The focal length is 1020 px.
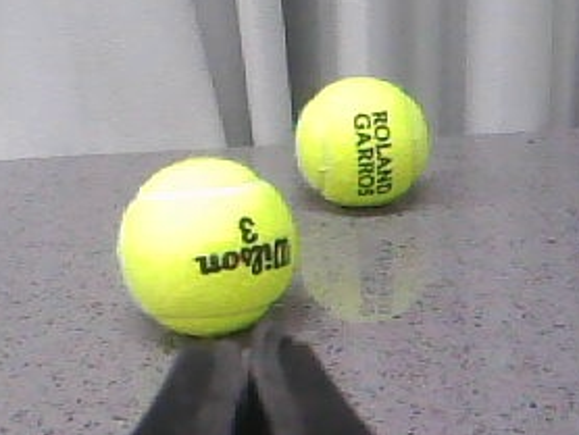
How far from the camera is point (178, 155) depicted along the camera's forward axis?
652 millimetres

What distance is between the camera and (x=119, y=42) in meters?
0.638

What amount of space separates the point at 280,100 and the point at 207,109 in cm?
4.8

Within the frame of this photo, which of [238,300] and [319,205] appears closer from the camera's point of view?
[238,300]

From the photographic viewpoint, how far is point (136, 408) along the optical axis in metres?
0.345

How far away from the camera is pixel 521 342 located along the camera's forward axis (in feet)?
1.250

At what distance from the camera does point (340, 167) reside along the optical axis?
19.82 inches

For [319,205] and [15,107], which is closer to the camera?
[319,205]

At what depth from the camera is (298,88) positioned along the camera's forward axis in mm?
679

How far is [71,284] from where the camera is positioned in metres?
0.453

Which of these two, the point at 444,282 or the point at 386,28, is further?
the point at 386,28

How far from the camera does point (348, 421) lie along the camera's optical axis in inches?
3.90

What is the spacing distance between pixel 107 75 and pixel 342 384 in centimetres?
35.2

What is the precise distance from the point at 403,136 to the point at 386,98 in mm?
21

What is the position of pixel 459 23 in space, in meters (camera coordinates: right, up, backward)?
(0.110, 0.126, -0.665)

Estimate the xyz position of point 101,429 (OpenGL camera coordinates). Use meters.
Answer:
(-0.062, -0.069, -0.334)

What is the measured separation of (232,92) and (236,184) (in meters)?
0.302

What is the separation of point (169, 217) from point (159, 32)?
0.976ft

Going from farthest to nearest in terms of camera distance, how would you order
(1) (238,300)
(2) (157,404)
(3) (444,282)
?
(3) (444,282) > (1) (238,300) > (2) (157,404)

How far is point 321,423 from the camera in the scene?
0.322 ft

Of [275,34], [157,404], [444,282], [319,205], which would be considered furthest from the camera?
[275,34]

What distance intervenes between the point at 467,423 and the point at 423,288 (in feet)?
0.355

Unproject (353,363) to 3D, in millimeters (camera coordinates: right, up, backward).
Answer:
(23, -52, -371)
